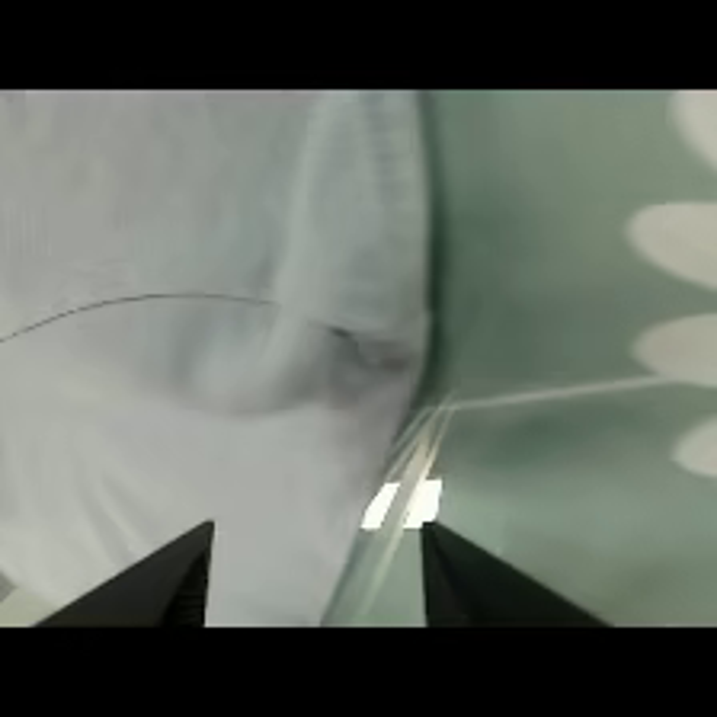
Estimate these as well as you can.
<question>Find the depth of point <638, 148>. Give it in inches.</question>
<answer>4.6</answer>
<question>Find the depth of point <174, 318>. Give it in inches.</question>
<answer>7.5</answer>
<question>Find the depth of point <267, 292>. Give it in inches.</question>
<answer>6.7</answer>
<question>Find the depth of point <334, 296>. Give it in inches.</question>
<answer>6.3</answer>
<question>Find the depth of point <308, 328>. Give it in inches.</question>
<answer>6.7</answer>
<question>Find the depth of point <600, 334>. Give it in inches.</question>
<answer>5.4</answer>
